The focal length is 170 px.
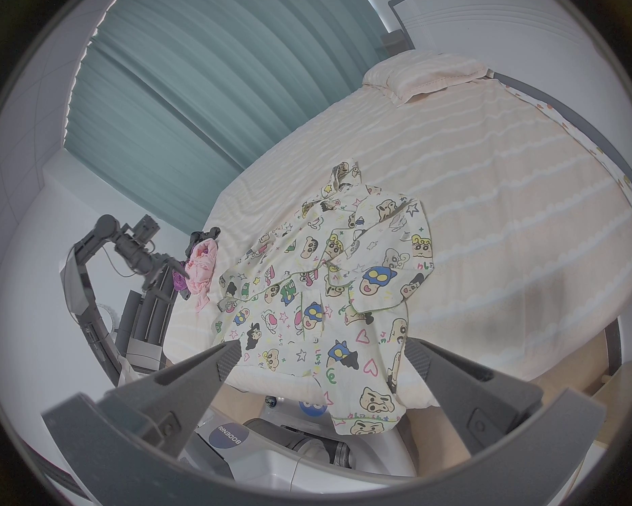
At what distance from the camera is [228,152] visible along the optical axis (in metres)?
1.47

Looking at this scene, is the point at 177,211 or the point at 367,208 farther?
the point at 177,211

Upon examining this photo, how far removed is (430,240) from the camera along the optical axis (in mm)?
246

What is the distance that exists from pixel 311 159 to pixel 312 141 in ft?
0.68

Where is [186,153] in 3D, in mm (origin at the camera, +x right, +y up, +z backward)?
(-1322, 1022, -1402)

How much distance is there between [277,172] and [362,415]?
0.91 meters

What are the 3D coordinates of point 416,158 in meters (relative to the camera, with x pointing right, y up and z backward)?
(0.228, 0.217, -0.339)

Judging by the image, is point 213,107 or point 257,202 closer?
point 257,202

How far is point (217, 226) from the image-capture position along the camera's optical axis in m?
1.01

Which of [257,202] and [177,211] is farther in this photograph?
[177,211]

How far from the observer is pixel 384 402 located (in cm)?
17.6

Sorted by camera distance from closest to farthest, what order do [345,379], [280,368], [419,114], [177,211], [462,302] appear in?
[462,302]
[345,379]
[280,368]
[419,114]
[177,211]

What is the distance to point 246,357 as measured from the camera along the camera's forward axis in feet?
1.15

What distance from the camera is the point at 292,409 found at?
39.4 centimetres

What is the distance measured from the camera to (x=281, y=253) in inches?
17.38

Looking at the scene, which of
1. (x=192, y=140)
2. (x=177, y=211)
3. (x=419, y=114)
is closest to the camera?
(x=419, y=114)

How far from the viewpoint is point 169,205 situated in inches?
75.98

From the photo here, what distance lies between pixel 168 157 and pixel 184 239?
1.41m

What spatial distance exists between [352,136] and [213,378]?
2.336 ft

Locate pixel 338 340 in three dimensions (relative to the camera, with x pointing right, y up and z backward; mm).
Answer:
(33, -130, -242)

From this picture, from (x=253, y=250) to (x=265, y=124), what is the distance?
54.26 inches

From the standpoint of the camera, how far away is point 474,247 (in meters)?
0.20

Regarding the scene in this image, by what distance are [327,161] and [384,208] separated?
347 mm
